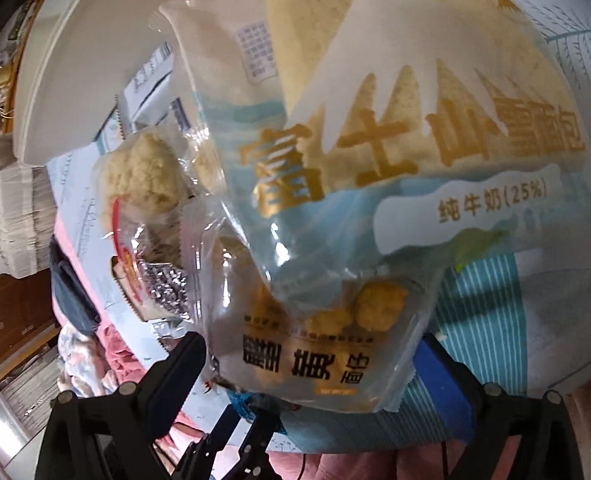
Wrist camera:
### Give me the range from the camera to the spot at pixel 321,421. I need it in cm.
The camera is 17.2 cm from the spot at pixel 321,421.

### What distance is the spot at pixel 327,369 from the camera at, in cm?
9.8 cm from the camera.

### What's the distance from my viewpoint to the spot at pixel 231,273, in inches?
Depth: 3.8 in.

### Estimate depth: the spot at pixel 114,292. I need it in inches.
9.3 in from the camera.

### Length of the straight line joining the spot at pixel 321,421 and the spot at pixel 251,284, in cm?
The distance is about 15.8 cm.

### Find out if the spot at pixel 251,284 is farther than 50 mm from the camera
yes

